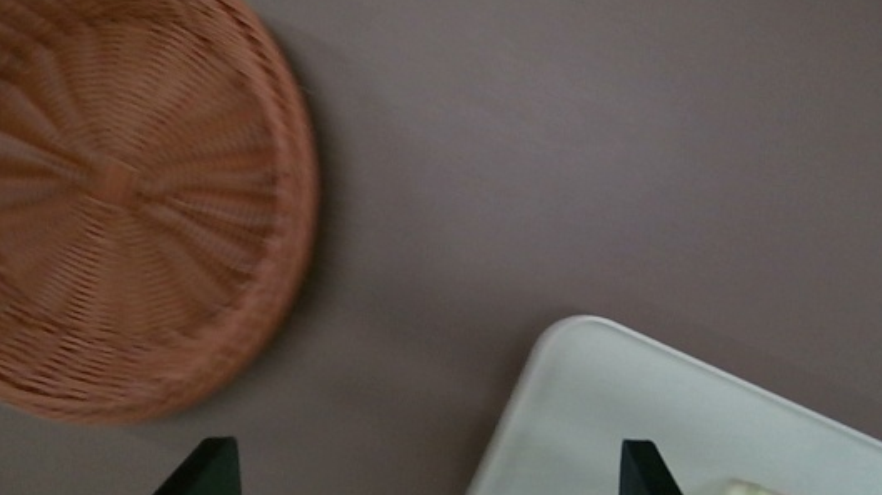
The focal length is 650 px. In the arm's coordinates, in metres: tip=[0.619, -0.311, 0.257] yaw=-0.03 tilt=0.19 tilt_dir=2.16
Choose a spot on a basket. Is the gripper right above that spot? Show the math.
Basket: pixel (132, 180)
Going straight down, the gripper lands at: (505, 316)
Offset right in the image ≈ -0.244 m
Offset up in the image ≈ 0.090 m
Image right, in the arm's axes = (cos(yaw), sin(yaw)) = (cos(-0.03), sin(-0.03)) = (1.000, -0.030)
Image up, in the arm's axes = (-sin(yaw), cos(yaw)) = (0.030, 1.000)
Move = offset right × image right + offset up × image up = -0.244 × (1.000, -0.030) + 0.090 × (0.030, 1.000) = (-0.241, 0.097) m
Goal = tip + move = (0.619, -0.311) + (-0.241, 0.097) = (0.378, -0.214) m
Distance to move = √((-0.241)² + 0.097²) = 0.260 m
Lined up (within 0.02 m)? 0.260 ≥ 0.02, so no
